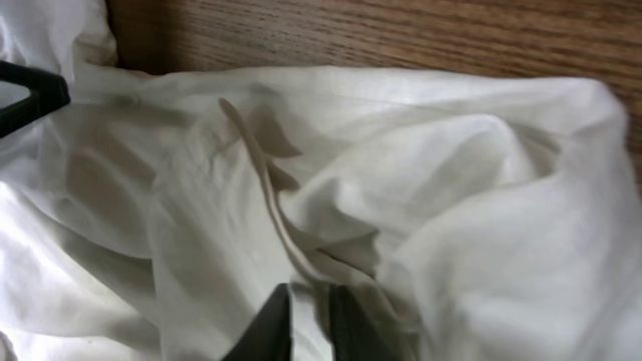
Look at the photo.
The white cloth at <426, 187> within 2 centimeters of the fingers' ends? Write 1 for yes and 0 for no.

0

